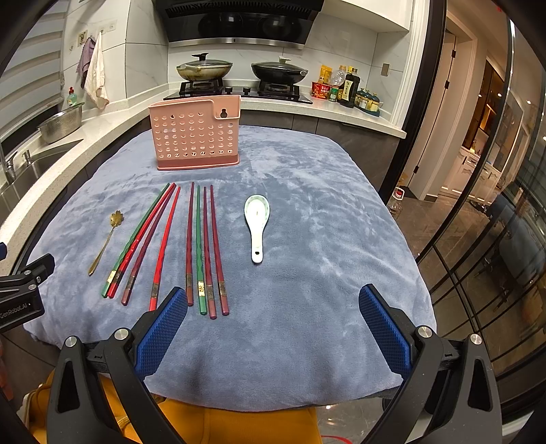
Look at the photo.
Query: The spot at (266, 170) further away than the spot at (106, 147)?
(A) Yes
(B) No
Result: B
Query: In this picture, how far from the camera is the spot at (370, 176)?
(A) 1698 millimeters
(B) 1147 millimeters
Result: B
Query: How far would I have to move to get from the spot at (405, 83) to the spot at (230, 192) in a straight line?
(A) 1205 millimeters
(B) 718 millimeters
(C) 427 millimeters
(D) 2024 millimeters
Result: A
Query: Say which is more distant from the camera: the spot at (230, 192) or the spot at (405, 83).
(A) the spot at (230, 192)
(B) the spot at (405, 83)
Result: B
Query: Report the depth value at the spot at (134, 167).
(A) 406 millimeters
(B) 691 millimeters
Result: A
Query: What's the camera depth reading for the spot at (429, 258)?
(A) 5873 millimeters
(B) 2853 millimeters
(C) 1386 millimeters
Result: C
